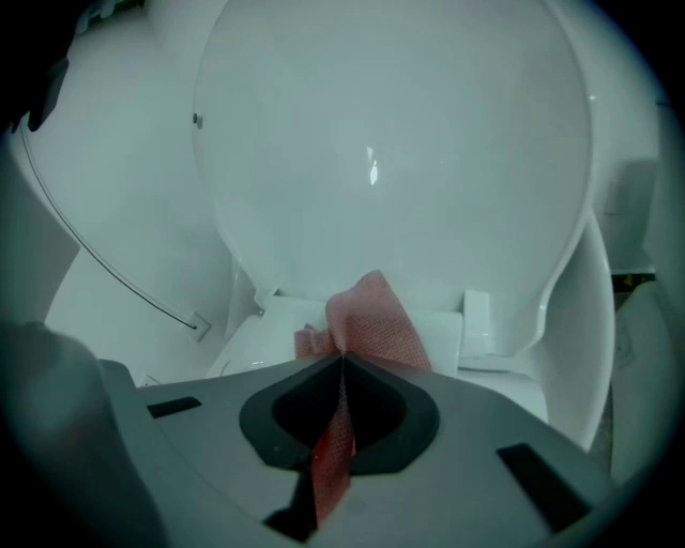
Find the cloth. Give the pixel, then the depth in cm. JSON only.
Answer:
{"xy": [369, 320], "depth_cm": 12.0}

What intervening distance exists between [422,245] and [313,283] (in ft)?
0.390

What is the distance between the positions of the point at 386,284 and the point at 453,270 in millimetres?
52

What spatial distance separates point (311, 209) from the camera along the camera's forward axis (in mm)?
130

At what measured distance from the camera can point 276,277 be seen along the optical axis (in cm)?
20.8

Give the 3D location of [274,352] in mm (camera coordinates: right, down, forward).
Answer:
(-75, 88, 162)

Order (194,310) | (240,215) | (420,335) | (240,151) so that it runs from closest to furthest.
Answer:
(420,335), (240,151), (240,215), (194,310)

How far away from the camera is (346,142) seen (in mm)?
86

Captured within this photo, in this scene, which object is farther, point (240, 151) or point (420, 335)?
point (240, 151)

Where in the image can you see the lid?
(396, 151)

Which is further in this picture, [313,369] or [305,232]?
[305,232]

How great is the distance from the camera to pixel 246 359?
176 mm

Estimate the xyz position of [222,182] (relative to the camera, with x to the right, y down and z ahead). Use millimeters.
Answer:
(-156, -118, 165)

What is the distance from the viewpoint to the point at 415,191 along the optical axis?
81mm

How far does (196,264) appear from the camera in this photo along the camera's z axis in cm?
53.9

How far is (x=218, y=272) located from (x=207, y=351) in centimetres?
34.9

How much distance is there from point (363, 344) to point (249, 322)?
0.199 meters

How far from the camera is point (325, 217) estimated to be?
0.127 metres

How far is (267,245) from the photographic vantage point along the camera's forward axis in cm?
18.4
